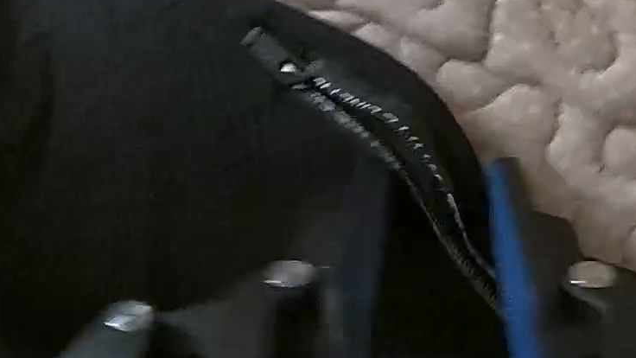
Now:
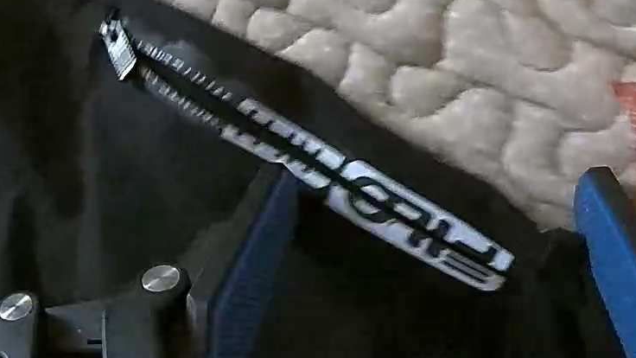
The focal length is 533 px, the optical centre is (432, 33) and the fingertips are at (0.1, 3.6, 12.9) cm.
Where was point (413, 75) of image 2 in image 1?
[631, 138]
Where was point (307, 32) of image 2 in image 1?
[509, 89]
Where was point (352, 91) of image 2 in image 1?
[562, 155]
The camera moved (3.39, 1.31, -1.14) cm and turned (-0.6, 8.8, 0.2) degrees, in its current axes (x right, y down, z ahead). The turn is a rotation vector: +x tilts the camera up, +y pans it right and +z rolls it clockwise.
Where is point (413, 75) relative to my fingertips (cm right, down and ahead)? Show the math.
Same point in image 1: (631, 138)
Lens distortion: too large to triangulate
Estimated depth ≈ 13.6 cm
Right of the camera = (x - centre x) × depth / focal length = (413 - 432) × 13.6 / 533 = -0.5 cm
Down from the camera = (y - centre y) × depth / focal length = (75 - 33) × 13.6 / 533 = 1.1 cm
Offset = (right, down, depth) - fingertips = (-0.5, 1.1, 13.6) - (0.1, 3.6, 12.9) = (-0.6, -2.5, 0.7) cm
If I closed now, would that point be between the fingertips? no
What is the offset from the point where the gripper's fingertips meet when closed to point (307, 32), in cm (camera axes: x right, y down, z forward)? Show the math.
Same point in image 1: (509, 89)
Lens distortion: small
Without the rotation = (509, 89) rotated by (0.6, -8.8, -0.2) degrees = (427, 83)
Parallax in x = 427 - 307 = 120 px
Pixels from centre = 427 - 432 = -5 px
Depth = (focal length × move right - pixels from centre × move ahead) / parallax = (533 × 3.39 - (-5) × (-1.14)) / 120 = (1806.87 - 5.7) / 120 = 1801.17 / 120 = 15.0 cm
Right of the camera = (x - centre x) × depth / focal length = (307 - 432) × 15.0 / 533 = -3.5 cm
Down from the camera = (y - centre y) × depth / focal length = (32 - 33) × 15.0 / 533 = 0.0 cm
Offset = (right, down, depth) - fingertips = (-3.5, 0.0, 15.0) - (0.1, 3.6, 12.9) = (-3.6, -3.6, 2.1) cm
If I closed now, would that point be between the fingertips? no
